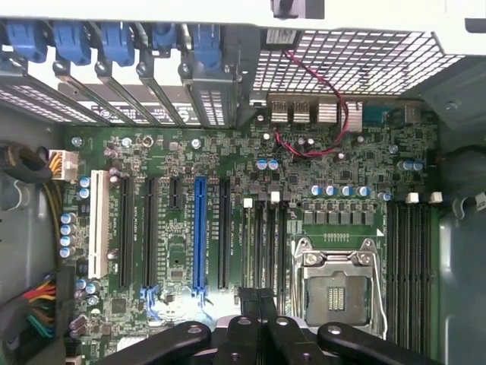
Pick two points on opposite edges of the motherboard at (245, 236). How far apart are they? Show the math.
Real size ≈ 29.8 cm
Endpoints: (72, 245), (417, 229)
Size in the image = √((417 - 72)² + (245 - 229)²) = 345 px
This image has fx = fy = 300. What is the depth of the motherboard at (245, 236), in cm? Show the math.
Depth = focal length × real size / size in the image = 300 × 29.8 / 345 = 25.9 cm
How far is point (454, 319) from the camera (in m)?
0.248
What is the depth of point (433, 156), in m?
0.268
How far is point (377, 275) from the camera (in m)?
0.256
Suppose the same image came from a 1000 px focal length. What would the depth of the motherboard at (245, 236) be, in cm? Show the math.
Depth = focal length × real size / size in the image = 1000 × 29.8 / 345 = 86.4 cm
